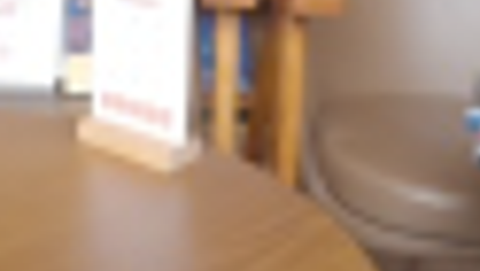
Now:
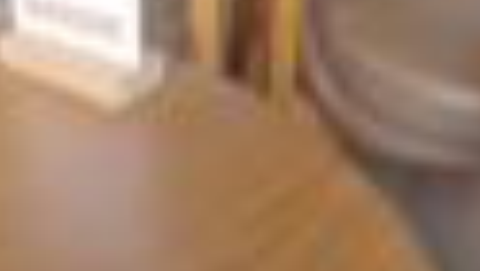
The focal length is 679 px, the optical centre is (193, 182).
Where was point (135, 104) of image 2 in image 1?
[180, 171]
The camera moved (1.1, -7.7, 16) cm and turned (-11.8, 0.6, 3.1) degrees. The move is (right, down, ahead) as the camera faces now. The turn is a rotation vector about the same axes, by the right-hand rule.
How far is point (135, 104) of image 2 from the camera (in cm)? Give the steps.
Match in image 1: (180, 171)
Lens distortion: small
With the camera's turn undone = (180, 171) rotated by (11.8, -0.6, -3.1) degrees = (168, 30)
Parallax in y = 30 - 104 = -74 px
Pixels from centre = 30 - 182 = -152 px
Depth = (focal length * move down - pixels from centre * move ahead) / parallax = (679 * (-7.7) - (-152) * 16) / (-74) = (-5228.3 - (-2432)) / (-74) = -2796.3 / (-74) = 37.8 cm
